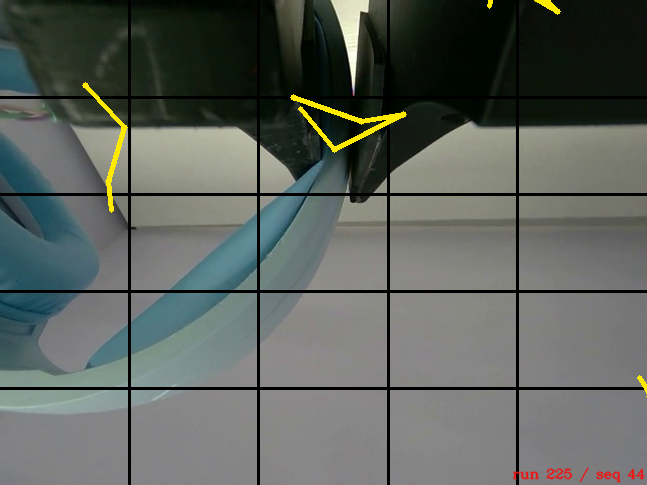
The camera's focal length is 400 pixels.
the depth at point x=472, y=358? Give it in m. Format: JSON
{"result_m": 0.502}
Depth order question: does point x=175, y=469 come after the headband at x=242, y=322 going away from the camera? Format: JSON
{"result": true}
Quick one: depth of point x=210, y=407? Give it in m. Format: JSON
{"result_m": 0.527}
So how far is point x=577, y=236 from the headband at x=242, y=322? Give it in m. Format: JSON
{"result_m": 0.698}
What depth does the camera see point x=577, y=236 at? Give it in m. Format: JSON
{"result_m": 0.640}
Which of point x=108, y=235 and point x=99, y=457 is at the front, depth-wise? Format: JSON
{"result": "point x=99, y=457"}
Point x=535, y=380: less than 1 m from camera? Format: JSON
{"result": true}
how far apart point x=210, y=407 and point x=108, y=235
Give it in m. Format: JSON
{"result_m": 0.653}
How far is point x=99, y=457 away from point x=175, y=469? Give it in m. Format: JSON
{"result_m": 0.116}
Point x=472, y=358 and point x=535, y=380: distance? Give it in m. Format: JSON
{"result_m": 0.073}
